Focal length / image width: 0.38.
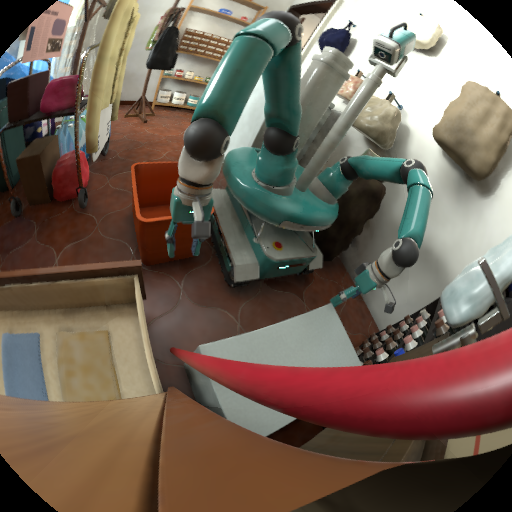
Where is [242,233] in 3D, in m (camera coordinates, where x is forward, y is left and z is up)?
(0.816, 0.057, 0.095)

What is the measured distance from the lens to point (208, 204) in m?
0.324

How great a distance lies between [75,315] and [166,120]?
2220mm

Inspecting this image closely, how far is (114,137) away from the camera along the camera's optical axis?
113.8cm

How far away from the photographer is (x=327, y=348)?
39.5 cm

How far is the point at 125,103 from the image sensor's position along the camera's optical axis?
1.677 metres

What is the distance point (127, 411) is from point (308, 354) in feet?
1.190

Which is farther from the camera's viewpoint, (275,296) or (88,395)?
(275,296)

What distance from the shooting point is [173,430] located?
3.4cm

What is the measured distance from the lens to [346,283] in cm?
117.6

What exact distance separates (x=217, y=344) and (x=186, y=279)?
49.0cm

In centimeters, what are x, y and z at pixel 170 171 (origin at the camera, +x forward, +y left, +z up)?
(78.4, 39.5, 39.0)

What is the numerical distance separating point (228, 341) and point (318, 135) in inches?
63.65

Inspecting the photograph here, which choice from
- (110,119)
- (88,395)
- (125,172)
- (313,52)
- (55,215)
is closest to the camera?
(88,395)

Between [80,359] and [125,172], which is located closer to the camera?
[80,359]

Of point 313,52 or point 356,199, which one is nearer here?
point 356,199

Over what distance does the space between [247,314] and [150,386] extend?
0.470 meters

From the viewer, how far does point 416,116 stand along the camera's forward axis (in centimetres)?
65.8

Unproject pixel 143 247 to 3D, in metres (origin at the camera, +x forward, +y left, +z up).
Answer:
(0.616, 0.401, 0.030)

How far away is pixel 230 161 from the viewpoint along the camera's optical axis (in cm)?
66.4

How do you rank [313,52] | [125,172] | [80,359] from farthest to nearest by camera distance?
[313,52]
[125,172]
[80,359]

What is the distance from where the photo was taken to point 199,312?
691 mm

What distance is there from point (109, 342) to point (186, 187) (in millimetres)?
472
